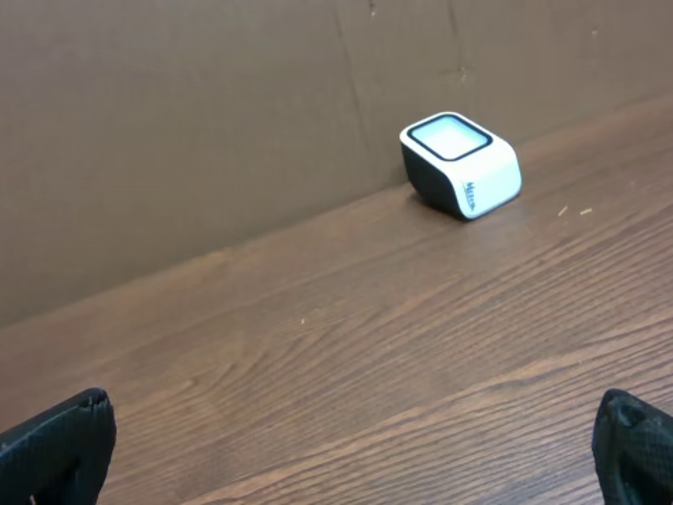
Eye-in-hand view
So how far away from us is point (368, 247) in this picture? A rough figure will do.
about 20 in
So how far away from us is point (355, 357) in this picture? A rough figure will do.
about 14 in
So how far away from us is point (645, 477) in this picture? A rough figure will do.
about 3 in
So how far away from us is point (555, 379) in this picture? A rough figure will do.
about 11 in
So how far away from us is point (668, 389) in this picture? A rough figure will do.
about 10 in
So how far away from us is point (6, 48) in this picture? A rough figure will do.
about 20 in
